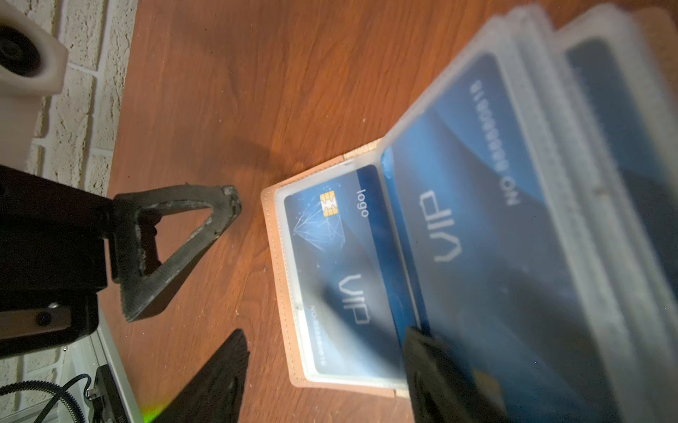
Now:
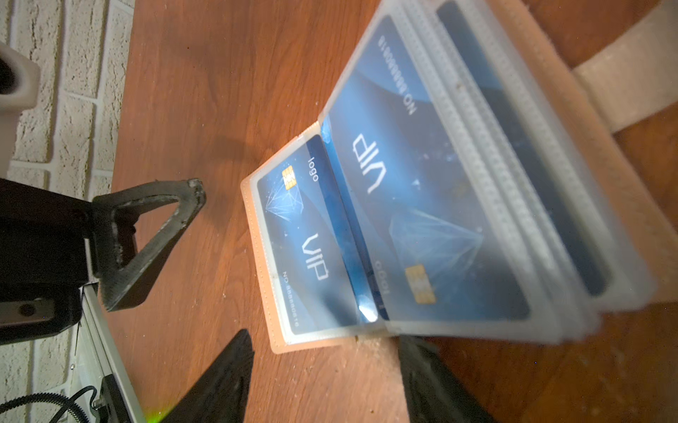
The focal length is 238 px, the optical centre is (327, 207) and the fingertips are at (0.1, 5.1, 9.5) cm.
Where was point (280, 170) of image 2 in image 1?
[318, 192]
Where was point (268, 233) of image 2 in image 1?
[294, 258]
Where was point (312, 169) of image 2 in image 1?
[361, 203]
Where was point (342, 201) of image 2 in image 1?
[398, 252]
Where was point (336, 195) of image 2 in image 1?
[390, 241]
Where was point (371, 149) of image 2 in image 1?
[444, 216]
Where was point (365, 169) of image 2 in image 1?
[434, 233]
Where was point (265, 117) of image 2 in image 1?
[297, 125]
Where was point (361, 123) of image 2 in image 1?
[434, 176]
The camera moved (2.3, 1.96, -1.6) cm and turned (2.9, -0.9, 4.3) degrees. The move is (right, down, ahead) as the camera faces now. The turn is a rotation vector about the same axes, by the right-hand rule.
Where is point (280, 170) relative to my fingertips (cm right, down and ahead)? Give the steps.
Same point in image 1: (318, 192)
Lens distortion: small
With the camera's turn undone = (318, 192) rotated by (-2.9, 0.9, -4.3) degrees = (321, 205)
Shift in x = 321 - 280 = 41 px
Pixels from centre = 321 - 327 = -6 px
Depth = (focal length * move right - pixels from centre * move ahead) / shift = (238 * 2.3 - (-6) * (-1.6)) / 41 = (547.4 - 9.6) / 41 = 537.8 / 41 = 13.1 cm
Right of the camera ~ -2.5 cm
Down from the camera ~ -1.9 cm
Offset = (right, down, depth) - fingertips = (-2.5, -1.9, 13.1) - (0.1, 5.1, 9.5) = (-2.6, -7.0, 3.6) cm
Is that point where the fingertips would close? no
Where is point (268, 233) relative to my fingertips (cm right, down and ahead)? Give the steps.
Same point in image 1: (294, 258)
Lens distortion: small
With the camera's turn undone = (294, 258) rotated by (-2.9, 0.9, -4.3) degrees = (302, 273)
Shift in y = 273 - 233 = 40 px
Pixels from centre = 273 - 207 = 66 px
Depth = (focal length * move down - pixels from centre * move ahead) / shift = (238 * 1.96 - 66 * (-1.6)) / 40 = (466.48 - (-105.6)) / 40 = 572.08 / 40 = 14.3 cm
Right of the camera ~ -3.5 cm
Down from the camera ~ 1.4 cm
Offset = (right, down, depth) - fingertips = (-3.5, 1.4, 14.3) - (0.1, 5.1, 9.5) = (-3.6, -3.7, 4.8) cm
Is that point where the fingertips would close? no
